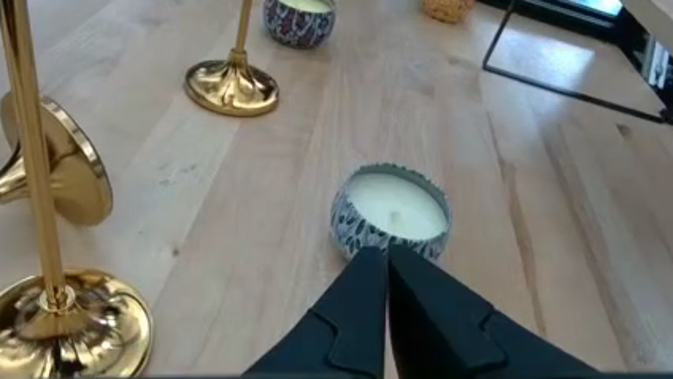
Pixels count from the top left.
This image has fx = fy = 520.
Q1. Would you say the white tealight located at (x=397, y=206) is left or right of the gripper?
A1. right

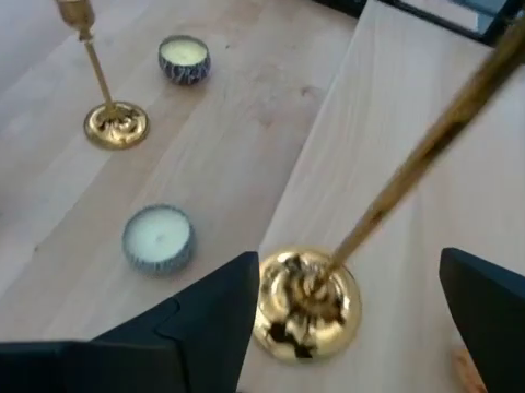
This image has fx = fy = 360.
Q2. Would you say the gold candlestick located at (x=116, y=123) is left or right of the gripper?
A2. left

